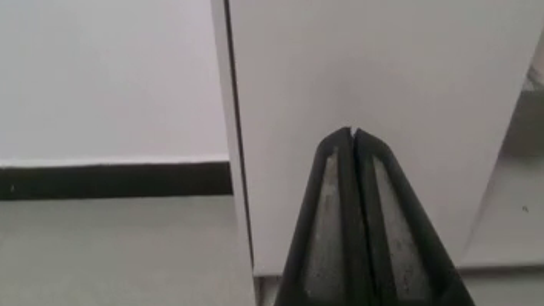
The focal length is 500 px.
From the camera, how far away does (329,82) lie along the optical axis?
0.42m

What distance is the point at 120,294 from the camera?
0.78 meters

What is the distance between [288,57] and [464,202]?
0.882ft

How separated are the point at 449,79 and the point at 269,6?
6.62 inches

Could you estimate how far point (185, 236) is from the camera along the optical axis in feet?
2.81

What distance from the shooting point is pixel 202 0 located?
690mm

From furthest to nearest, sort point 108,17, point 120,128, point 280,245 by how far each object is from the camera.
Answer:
point 120,128
point 108,17
point 280,245

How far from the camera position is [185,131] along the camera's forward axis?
32.98 inches

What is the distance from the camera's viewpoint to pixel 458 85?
43.3cm

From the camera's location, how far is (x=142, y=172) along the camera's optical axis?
34.80 inches

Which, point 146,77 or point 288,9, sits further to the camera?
point 146,77

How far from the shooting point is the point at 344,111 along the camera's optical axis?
44.6 centimetres

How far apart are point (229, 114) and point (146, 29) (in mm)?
346

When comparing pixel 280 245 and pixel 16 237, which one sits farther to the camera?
pixel 16 237

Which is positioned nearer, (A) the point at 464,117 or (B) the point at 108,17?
(A) the point at 464,117

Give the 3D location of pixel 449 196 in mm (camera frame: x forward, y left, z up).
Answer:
(528, -189, -46)

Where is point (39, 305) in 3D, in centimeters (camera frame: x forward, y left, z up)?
(77.3, 34.5, -22.7)

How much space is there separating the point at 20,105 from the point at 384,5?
24.83 inches

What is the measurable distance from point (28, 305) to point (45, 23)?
0.41 meters

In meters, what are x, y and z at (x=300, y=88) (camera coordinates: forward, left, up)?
(0.427, -0.024, 0.054)

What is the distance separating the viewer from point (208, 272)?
2.630 ft

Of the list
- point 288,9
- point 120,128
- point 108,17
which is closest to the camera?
point 288,9

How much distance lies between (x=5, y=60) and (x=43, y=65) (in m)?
0.05
